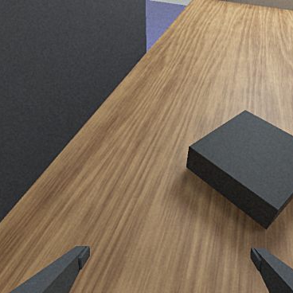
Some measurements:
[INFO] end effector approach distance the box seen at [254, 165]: 20.9 cm
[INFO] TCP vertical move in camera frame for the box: up
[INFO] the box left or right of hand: right
